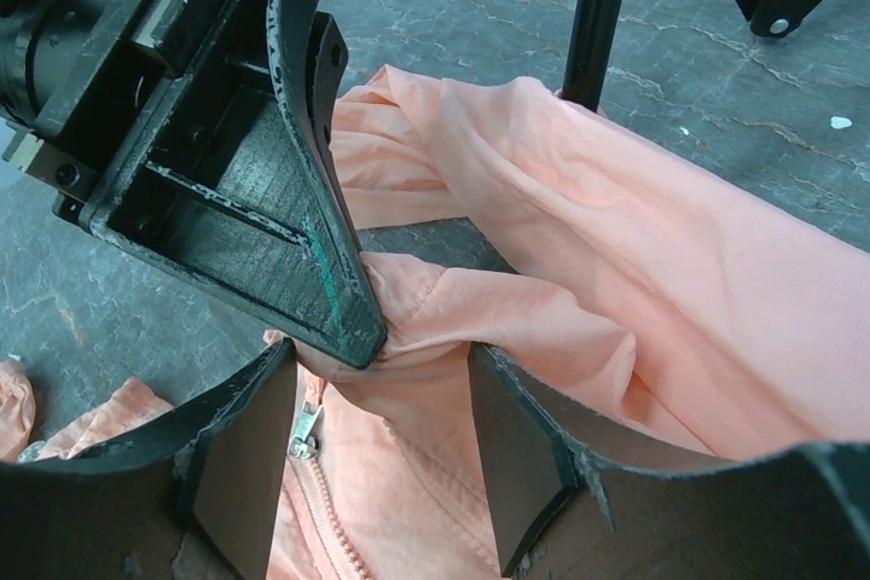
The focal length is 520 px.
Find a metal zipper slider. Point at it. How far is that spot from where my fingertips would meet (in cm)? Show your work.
Where the fingertips would meet: pixel (381, 350), depth ≈ 15.0 cm
Metal zipper slider: pixel (302, 450), depth ≈ 22.4 cm
Forward = object depth − fingertip depth = 22.4 − 15.0 = 7.4 cm
Right of the fingertips ≈ -3.5 cm
Down from the fingertips ≈ 5.1 cm
Total distance = √(forward² + right² + down²) = √(7.4² + (-3.5)² + 5.1²) = 9.6 cm
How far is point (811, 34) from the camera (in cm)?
23.7
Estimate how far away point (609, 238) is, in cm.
15.1
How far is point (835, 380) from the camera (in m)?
0.112
